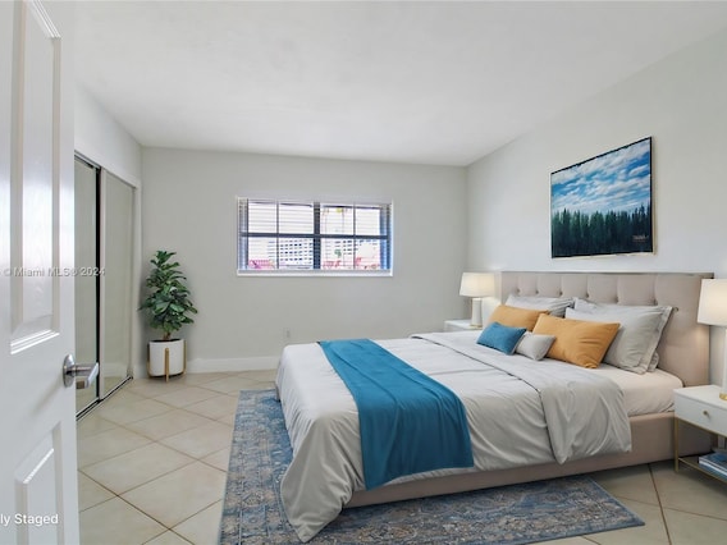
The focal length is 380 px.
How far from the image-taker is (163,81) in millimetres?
2887

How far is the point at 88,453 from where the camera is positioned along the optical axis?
2.52 m

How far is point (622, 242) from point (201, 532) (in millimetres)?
3365

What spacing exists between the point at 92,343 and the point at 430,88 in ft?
11.9

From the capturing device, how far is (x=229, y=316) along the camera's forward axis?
4.63 meters

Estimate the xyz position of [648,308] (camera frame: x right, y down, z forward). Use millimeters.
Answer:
(1936, 248, 2685)

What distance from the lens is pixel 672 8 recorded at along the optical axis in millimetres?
2216

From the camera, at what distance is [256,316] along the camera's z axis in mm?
4718

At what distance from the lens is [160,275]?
422 cm

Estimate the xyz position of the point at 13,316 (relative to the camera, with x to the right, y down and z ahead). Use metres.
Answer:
(-0.60, 0.08, 0.64)

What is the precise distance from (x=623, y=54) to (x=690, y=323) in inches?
72.3

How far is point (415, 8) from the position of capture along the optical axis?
2146 millimetres

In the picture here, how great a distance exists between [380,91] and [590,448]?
2848mm

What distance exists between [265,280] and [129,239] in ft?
5.11

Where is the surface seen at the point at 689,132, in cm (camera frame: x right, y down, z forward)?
(214, -92, 260)

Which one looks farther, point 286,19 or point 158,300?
point 158,300

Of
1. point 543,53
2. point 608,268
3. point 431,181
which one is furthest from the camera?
point 431,181

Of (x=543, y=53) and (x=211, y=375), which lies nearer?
(x=543, y=53)

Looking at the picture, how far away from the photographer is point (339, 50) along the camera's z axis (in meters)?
2.53

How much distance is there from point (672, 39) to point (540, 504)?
2932mm

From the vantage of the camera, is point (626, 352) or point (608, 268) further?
point (608, 268)

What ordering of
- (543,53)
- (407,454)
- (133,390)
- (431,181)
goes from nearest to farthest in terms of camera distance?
(407,454) → (543,53) → (133,390) → (431,181)

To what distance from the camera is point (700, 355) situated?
2.50m
